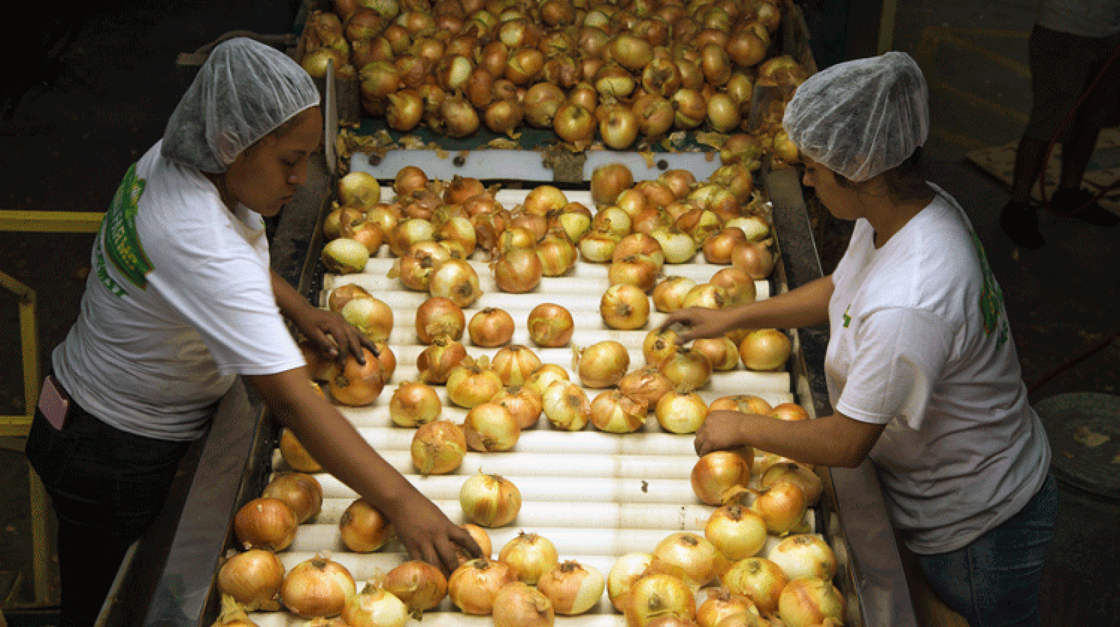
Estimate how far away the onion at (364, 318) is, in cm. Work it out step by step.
Edges: (345, 303), (388, 339)
Real size: about 15.0 cm
Size in pixels = sqrt((388 - 345)^2 + (339 - 303)^2) = 56 px
Focal length: about 910 px
Depth = focal length * real size / size in pixels = 910 * 15.0 / 56 = 243.8 cm
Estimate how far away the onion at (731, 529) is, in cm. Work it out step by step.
Edges: (704, 532), (766, 532)
Real size: about 13.1 cm
Size in pixels = 766 - 704 = 62 px
Depth = focal length * real size / size in pixels = 910 * 13.1 / 62 = 192.3 cm
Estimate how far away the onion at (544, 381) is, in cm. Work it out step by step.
Edges: (526, 387), (564, 368)
Real size: about 10.8 cm
Size in pixels = sqrt((564 - 526)^2 + (387 - 368)^2) = 42 px
Depth = focal length * real size / size in pixels = 910 * 10.8 / 42 = 234.0 cm
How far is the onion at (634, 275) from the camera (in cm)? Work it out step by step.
Edges: (608, 273), (659, 273)
Real size: about 15.0 cm
Size in pixels = 659 - 608 = 51 px
Depth = focal length * real size / size in pixels = 910 * 15.0 / 51 = 267.6 cm
